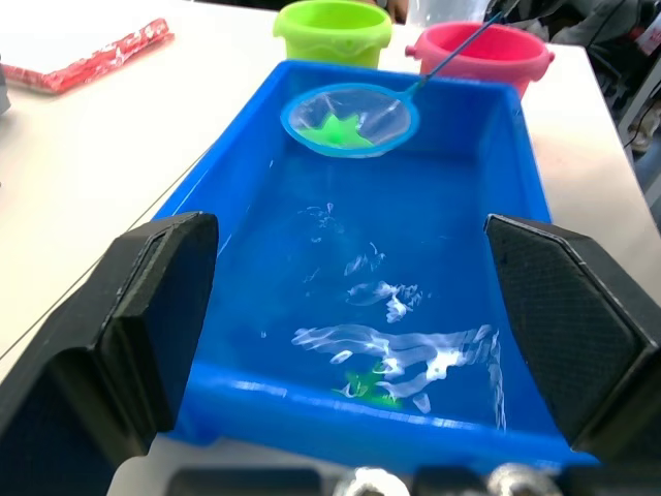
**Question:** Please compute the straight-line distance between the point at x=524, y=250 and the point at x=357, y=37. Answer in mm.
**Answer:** Approximately 328 mm

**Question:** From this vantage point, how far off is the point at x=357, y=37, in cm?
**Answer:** Approximately 35.3 cm

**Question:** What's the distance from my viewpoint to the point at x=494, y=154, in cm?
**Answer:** Approximately 30.3 cm

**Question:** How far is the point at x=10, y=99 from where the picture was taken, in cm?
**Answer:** Approximately 46.1 cm

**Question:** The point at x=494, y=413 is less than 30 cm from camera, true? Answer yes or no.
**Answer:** Yes

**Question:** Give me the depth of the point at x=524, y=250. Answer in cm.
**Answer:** Approximately 8.1 cm

